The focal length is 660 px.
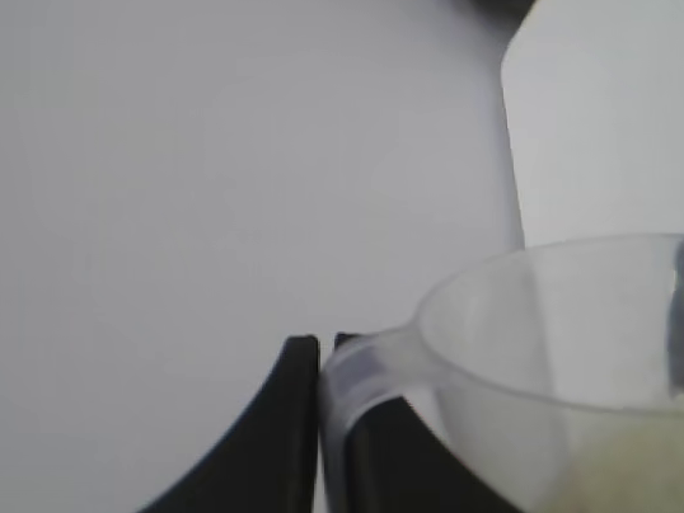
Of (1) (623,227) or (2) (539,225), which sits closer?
(1) (623,227)

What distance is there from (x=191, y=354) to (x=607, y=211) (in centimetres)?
30.2

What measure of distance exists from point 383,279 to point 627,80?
22.6 cm

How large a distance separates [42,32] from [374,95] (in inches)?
11.97

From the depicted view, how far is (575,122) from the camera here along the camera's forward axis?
0.51 meters

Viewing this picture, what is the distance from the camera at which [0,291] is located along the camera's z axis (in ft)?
1.47

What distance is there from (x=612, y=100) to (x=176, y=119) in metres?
0.34

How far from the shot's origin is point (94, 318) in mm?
458

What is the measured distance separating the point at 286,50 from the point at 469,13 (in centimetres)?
26.3

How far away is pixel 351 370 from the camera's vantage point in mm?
104

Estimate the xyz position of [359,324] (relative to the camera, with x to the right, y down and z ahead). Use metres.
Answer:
(0.013, 0.051, 0.496)

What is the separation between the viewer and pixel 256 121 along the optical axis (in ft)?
1.90

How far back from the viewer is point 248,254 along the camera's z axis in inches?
20.16

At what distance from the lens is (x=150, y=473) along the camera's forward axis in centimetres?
42.7

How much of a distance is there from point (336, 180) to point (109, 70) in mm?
216

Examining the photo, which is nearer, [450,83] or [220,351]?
[220,351]

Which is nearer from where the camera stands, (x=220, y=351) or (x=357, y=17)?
(x=220, y=351)

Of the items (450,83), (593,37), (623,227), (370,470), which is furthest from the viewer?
(450,83)

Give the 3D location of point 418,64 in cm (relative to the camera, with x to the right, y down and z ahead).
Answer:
(8.2, -20.6, 69.7)

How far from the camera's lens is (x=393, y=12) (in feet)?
2.39

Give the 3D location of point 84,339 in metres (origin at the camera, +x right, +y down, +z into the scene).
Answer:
(-0.176, 0.057, 0.450)

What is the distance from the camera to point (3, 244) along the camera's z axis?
1.513 ft

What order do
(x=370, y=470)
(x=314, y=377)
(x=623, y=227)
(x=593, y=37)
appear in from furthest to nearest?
1. (x=593, y=37)
2. (x=623, y=227)
3. (x=314, y=377)
4. (x=370, y=470)
